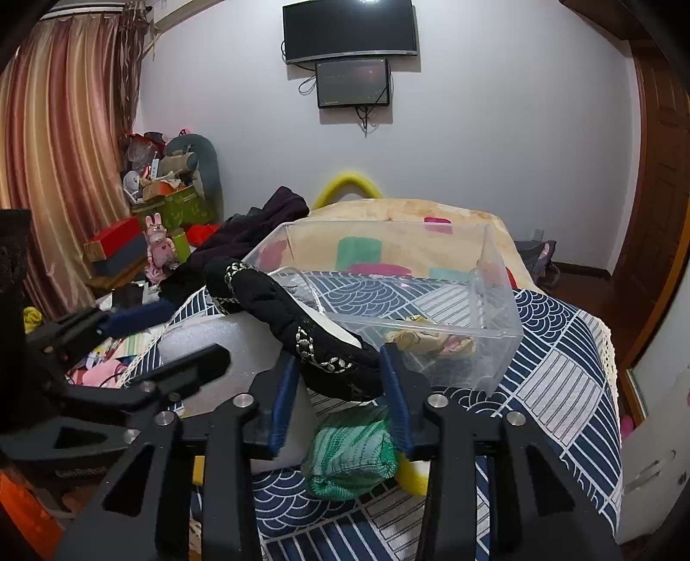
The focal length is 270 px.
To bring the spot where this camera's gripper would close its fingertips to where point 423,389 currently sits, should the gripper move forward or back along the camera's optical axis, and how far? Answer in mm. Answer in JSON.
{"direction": "back", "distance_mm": 45}

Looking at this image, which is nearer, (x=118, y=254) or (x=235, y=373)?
(x=235, y=373)

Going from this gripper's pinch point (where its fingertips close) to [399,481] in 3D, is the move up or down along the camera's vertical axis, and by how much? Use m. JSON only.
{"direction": "down", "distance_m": 0.084}

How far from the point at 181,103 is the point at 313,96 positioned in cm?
101.6

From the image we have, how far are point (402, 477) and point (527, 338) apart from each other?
18.2 cm

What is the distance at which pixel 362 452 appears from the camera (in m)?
0.094

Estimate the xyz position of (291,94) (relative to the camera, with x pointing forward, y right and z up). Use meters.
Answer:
(1.258, -0.273, 1.137)

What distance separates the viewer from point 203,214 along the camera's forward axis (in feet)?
5.269

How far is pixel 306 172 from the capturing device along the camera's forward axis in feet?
5.029

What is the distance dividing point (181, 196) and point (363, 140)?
1.144m

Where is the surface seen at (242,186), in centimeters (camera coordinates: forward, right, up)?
(165.9, -65.4, 69.0)

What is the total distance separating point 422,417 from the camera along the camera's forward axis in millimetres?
72

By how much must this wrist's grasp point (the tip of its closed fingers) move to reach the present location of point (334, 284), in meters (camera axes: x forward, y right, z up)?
(0.206, -0.006, 0.040)

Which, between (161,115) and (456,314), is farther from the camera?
(161,115)

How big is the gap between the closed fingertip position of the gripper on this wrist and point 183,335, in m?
0.089

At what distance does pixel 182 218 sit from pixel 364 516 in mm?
1713

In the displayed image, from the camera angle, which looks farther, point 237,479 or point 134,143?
point 134,143

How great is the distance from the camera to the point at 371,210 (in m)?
0.765

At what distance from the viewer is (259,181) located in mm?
1618

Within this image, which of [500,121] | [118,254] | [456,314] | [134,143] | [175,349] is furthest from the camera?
[134,143]

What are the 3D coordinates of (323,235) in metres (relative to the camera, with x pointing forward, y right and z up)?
(0.328, -0.018, 0.064)

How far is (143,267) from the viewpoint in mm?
983

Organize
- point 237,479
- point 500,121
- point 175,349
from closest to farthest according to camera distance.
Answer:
point 237,479, point 175,349, point 500,121

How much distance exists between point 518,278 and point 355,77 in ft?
4.169

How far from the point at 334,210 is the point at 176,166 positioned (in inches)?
53.17

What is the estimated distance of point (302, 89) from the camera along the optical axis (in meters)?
1.234

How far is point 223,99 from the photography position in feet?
4.292
